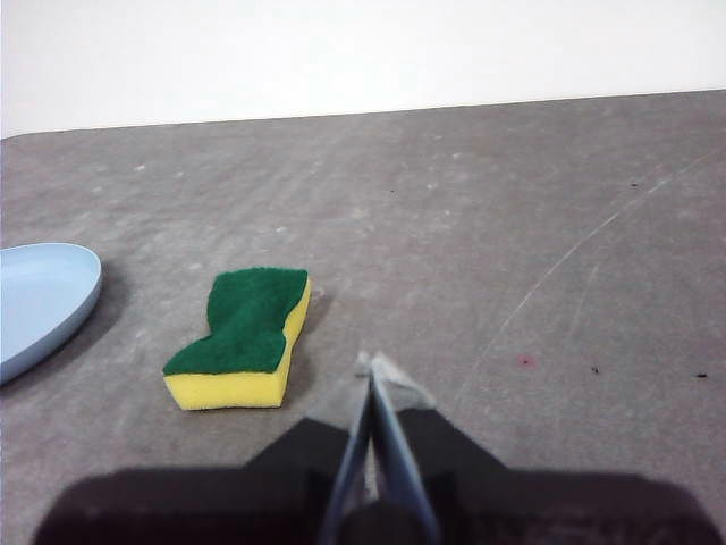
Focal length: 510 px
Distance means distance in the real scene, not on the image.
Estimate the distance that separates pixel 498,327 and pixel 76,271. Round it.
35 cm
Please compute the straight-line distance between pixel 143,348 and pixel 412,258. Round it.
21 cm
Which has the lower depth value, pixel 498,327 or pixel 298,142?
pixel 498,327
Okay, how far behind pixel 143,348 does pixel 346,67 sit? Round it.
41 cm
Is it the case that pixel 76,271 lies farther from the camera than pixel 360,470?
yes
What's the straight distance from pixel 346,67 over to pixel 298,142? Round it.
15 cm
